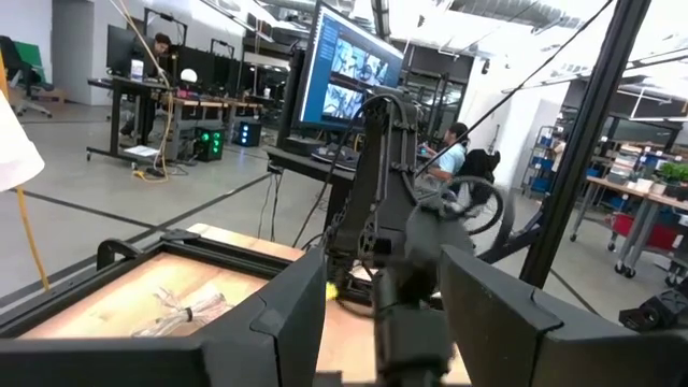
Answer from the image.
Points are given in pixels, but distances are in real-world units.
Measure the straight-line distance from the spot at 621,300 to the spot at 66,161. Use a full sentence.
From the spot at 621,300 to the spot at 66,161 it is 5.79 metres.
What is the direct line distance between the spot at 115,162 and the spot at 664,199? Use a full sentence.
The real-world distance between the spot at 115,162 and the spot at 664,199 is approximately 5.98 metres.
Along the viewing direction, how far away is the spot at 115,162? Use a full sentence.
Relative to the camera, the spot at 115,162 sits at a depth of 4.02 metres.
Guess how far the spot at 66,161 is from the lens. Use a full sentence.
Relative to the camera, the spot at 66,161 sits at a depth of 3.70 metres.
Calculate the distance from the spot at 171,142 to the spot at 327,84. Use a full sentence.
The real-world distance between the spot at 171,142 and the spot at 327,84 is approximately 3.82 metres.
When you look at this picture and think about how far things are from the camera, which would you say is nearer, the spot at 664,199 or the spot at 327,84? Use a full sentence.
Checking the spot at 664,199 against the spot at 327,84, the one with less depth is the spot at 327,84.
